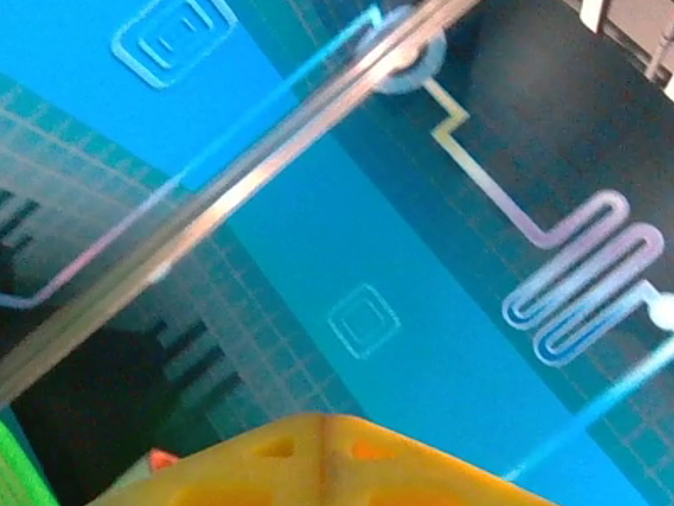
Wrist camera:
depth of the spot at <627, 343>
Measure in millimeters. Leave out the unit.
757
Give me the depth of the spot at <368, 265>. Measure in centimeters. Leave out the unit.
85
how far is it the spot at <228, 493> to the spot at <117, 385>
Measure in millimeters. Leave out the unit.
903
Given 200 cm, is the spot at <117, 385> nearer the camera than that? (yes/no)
Yes
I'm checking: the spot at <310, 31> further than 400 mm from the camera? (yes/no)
Yes
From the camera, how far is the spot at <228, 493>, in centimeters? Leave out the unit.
7
